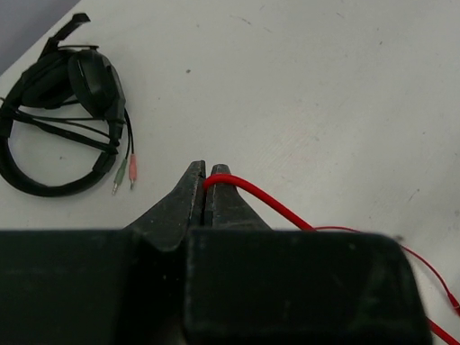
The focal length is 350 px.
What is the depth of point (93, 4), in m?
0.544
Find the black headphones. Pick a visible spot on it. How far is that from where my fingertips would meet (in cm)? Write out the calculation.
Where the fingertips would meet: at (210, 172), depth ≈ 14.9 cm
Black headphones: at (65, 72), depth ≈ 42.9 cm
Forward = object depth - fingertip depth = 42.9 - 14.9 = 28.0 cm
Right of the fingertips ≈ -18.8 cm
Down from the fingertips ≈ -8.9 cm
Distance = sqrt(forward^2 + right^2 + down^2) = sqrt(28.0^2 + (-18.8)^2 + (-8.9)^2) = 34.9 cm
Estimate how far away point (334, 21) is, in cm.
49.8
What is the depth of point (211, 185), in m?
0.116
